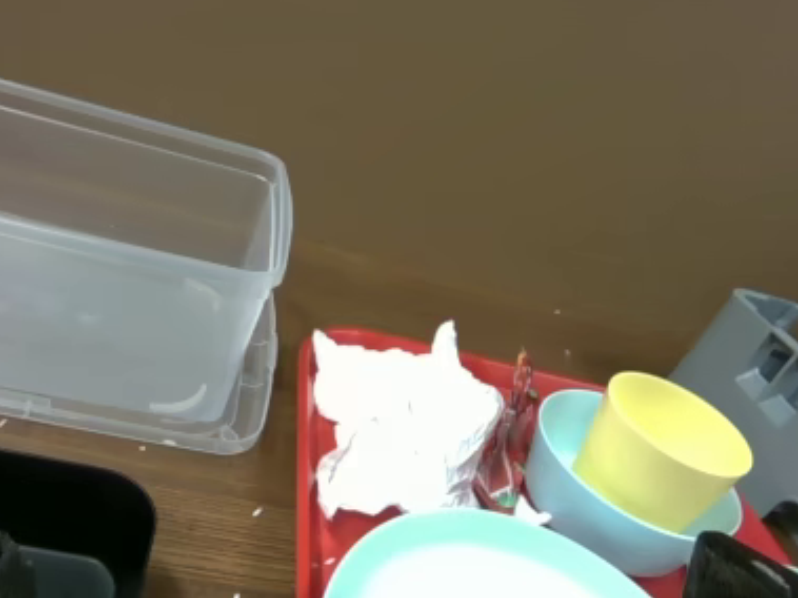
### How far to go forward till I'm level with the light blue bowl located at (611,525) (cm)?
19.2

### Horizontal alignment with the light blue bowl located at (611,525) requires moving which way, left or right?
right

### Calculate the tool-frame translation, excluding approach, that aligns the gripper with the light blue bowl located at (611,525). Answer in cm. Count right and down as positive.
(12.7, 16.7)

